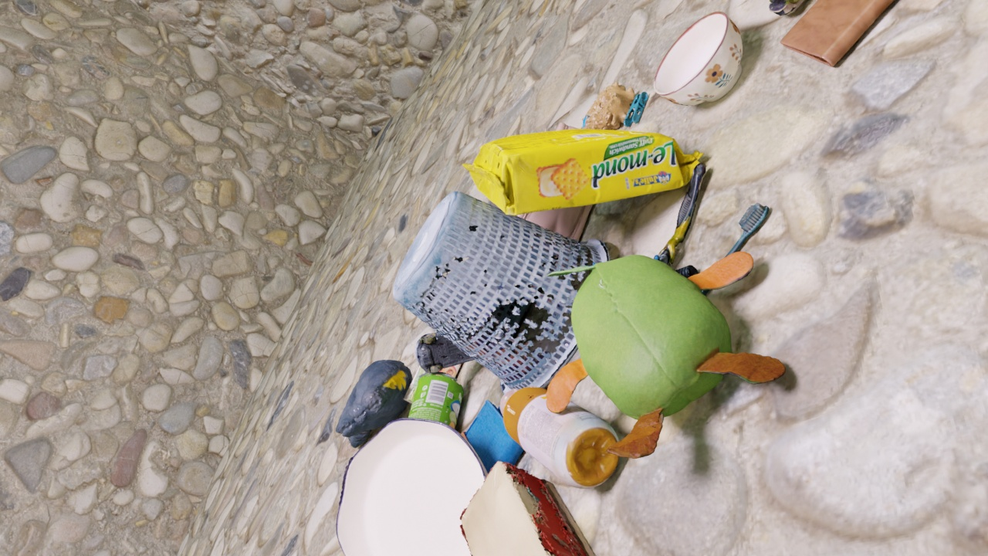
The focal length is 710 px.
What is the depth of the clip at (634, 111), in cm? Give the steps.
Edge pixels: (642, 91), (627, 127)
Physical span across the line of sight ≈ 5.5 cm
Apparent span = sqrt((642 - 627)^2 + (127 - 91)^2) = 39 px
Depth = focal length * physical span / apparent span = 710 * 5.5 / 39 = 100.1 cm
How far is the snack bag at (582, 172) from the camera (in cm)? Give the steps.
Edge pixels: (474, 184), (699, 152)
Physical span across the line of sight ≈ 26.5 cm
Apparent span = sqrt((699 - 474)^2 + (184 - 152)^2) = 227 px
Depth = focal length * physical span / apparent span = 710 * 26.5 / 227 = 82.9 cm
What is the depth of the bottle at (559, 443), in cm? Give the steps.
Edge pixels: (500, 407), (617, 466)
Physical span across the line of sight ≈ 13.3 cm
Apparent span = sqrt((617 - 500)^2 + (466 - 407)^2) = 131 px
Depth = focal length * physical span / apparent span = 710 * 13.3 / 131 = 72.1 cm
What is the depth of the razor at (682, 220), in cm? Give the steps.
Edge pixels: (705, 167), (661, 262)
Physical span across the line of sight ≈ 11.1 cm
Apparent span = sqrt((705 - 661)^2 + (262 - 167)^2) = 105 px
Depth = focal length * physical span / apparent span = 710 * 11.1 / 105 = 75.1 cm
